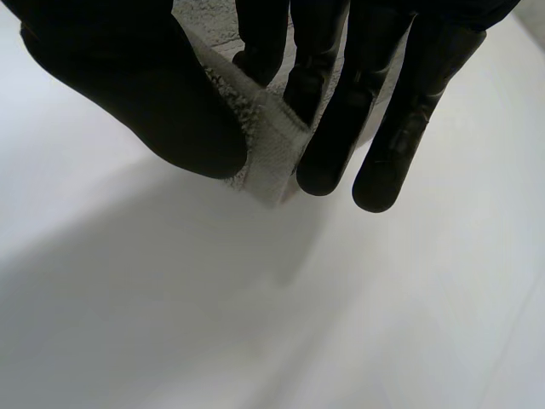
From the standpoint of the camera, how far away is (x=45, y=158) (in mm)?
155

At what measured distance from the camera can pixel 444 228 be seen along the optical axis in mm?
258

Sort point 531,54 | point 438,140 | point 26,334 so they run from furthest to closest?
1. point 531,54
2. point 438,140
3. point 26,334

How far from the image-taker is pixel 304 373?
174 mm

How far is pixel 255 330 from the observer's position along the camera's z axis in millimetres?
171

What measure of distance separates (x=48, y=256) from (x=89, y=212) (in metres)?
0.025

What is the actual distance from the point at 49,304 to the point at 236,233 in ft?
0.294

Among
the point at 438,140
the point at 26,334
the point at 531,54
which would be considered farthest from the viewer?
the point at 531,54

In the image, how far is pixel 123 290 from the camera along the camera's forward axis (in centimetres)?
15.2

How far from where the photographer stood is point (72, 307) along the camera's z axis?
5.61 inches

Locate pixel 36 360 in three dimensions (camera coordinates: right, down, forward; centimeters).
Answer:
(-9.3, 6.4, 13.3)

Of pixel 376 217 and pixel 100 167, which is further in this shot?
pixel 376 217

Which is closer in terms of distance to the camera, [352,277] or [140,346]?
[140,346]

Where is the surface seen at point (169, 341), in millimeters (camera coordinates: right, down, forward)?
(-46, 64, 153)

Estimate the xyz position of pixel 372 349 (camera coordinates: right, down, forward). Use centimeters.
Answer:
(6.0, 8.7, 19.5)

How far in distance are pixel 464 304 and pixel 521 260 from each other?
0.312 ft

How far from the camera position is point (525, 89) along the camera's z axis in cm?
43.3

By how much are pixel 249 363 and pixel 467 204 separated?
0.225m

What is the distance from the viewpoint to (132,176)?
16.9 centimetres

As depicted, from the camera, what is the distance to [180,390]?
0.149 metres

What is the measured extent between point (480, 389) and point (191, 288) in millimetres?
204

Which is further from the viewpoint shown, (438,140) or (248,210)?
(438,140)

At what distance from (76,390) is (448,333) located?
0.217 meters
